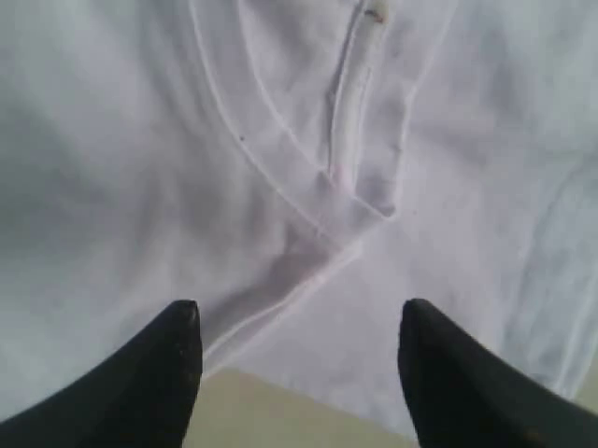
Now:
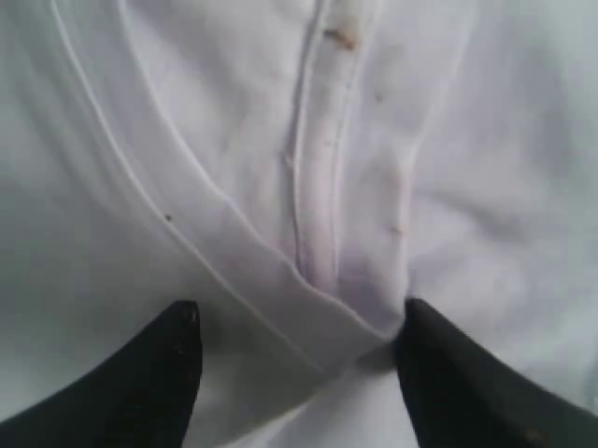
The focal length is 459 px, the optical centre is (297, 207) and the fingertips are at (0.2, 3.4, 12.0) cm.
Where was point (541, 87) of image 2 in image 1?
[495, 53]
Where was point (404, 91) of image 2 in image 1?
[411, 51]
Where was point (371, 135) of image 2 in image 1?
[388, 80]
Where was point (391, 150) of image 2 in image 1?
[400, 87]
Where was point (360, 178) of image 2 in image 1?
[378, 110]
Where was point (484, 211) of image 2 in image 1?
[457, 138]
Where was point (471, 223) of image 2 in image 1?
[448, 147]
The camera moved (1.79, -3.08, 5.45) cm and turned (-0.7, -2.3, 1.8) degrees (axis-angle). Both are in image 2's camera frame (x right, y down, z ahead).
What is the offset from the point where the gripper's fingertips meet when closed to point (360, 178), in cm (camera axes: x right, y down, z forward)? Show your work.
Match in image 1: (378, 110)
Lens distortion: small
Without the rotation = (378, 110) rotated by (0.7, 2.3, -1.8) degrees = (394, 101)
Parallax in y = 101 − 178 = -77 px
Pixels from centre = 101 − 207 = -106 px
Depth = (focal length × move down − pixels from centre × move ahead) / parallax = (459 × (-3.08) − (-106) × 5.45) / (-77) = (-1413.72 − (-577.7)) / (-77) = -836.02 / (-77) = 10.9 cm
Right of the camera = (x − centre x) × depth / focal length = (360 − 297) × 10.9 / 459 = 1.5 cm
Down from the camera = (y − centre y) × depth / focal length = (178 − 207) × 10.9 / 459 = -0.7 cm
Offset = (right, down, depth) − fingertips = (1.5, -0.7, 10.9) − (0.2, 3.4, 12.0) = (1.3, -4.1, -1.1) cm
Between the fingers? no
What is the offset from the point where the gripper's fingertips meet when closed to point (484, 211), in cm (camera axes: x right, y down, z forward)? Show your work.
Match in image 1: (457, 138)
Lens distortion: small
Without the rotation = (457, 138) rotated by (0.7, 2.3, -1.8) degrees = (476, 126)
Parallax in y = 126 − 211 = -85 px
Pixels from centre = 126 − 207 = -81 px
Depth = (focal length × move down − pixels from centre × move ahead) / parallax = (459 × (-3.08) − (-81) × 5.45) / (-85) = (-1413.72 − (-441.45)) / (-85) = -972.27 / (-85) = 11.4 cm
Right of the camera = (x − centre x) × depth / focal length = (484 − 297) × 11.4 / 459 = 4.6 cm
Down from the camera = (y − centre y) × depth / focal length = (211 − 207) × 11.4 / 459 = 0.1 cm
Offset = (right, down, depth) − fingertips = (4.6, 0.1, 11.4) − (0.2, 3.4, 12.0) = (4.4, -3.3, -0.6) cm
Between the fingers? no
